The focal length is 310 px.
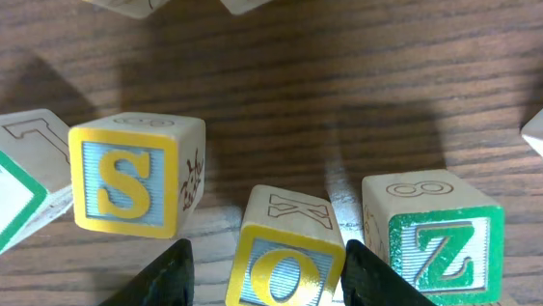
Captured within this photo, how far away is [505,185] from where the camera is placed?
110mm

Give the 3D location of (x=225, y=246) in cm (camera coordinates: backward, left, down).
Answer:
(-12.1, 1.8, 3.6)

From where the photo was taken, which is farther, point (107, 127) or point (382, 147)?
point (382, 147)

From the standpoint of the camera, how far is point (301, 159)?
111mm

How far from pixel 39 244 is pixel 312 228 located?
11.2 cm

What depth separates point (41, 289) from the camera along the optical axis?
0.130 m

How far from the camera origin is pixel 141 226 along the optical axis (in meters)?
0.086

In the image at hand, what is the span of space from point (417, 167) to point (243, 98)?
0.065m

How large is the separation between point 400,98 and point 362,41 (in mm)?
23

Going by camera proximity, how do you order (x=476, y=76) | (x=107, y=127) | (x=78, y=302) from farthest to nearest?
(x=78, y=302) → (x=476, y=76) → (x=107, y=127)

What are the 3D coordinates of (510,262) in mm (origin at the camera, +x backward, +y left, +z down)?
(-118, -88, 40)

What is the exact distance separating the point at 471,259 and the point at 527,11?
0.077 m

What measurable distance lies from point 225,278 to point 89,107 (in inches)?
3.23

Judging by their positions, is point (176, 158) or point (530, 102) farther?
point (530, 102)

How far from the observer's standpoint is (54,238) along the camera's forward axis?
123 mm

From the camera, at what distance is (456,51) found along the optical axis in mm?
100

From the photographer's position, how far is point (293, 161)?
0.365 feet

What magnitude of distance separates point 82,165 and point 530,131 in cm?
13.6

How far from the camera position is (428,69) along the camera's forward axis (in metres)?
0.102

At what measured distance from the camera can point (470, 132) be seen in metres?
0.106

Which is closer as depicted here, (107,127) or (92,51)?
(107,127)

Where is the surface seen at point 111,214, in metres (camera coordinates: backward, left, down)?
(-0.086, 0.044, 0.017)

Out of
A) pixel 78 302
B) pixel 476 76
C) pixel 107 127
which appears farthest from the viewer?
pixel 78 302
